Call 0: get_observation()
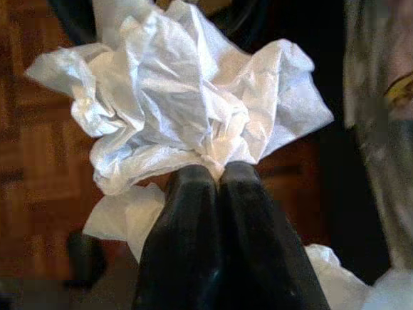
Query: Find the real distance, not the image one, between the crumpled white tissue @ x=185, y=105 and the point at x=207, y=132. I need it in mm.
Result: roughly 12 mm
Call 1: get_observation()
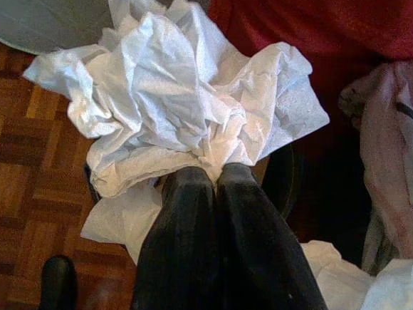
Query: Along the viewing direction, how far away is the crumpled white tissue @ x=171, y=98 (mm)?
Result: roughly 95 mm
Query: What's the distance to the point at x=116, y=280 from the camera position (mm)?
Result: roughly 626 mm
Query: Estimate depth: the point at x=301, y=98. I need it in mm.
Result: roughly 125 mm
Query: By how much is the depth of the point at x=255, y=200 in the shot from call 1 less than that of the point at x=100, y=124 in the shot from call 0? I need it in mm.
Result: 30 mm
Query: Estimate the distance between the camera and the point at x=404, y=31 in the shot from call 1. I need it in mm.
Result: roughly 265 mm
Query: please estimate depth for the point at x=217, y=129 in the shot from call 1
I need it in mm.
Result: roughly 103 mm
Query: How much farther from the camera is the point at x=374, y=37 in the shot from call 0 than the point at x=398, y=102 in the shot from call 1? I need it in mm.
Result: 50 mm
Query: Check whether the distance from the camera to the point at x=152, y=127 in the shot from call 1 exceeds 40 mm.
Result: yes
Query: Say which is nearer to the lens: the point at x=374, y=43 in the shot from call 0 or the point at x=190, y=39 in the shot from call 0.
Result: the point at x=190, y=39 in the shot from call 0
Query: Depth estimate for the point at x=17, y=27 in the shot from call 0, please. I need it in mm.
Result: roughly 706 mm
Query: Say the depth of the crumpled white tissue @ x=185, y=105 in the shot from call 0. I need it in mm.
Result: roughly 99 mm
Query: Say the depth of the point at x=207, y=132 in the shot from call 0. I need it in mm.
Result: roughly 102 mm
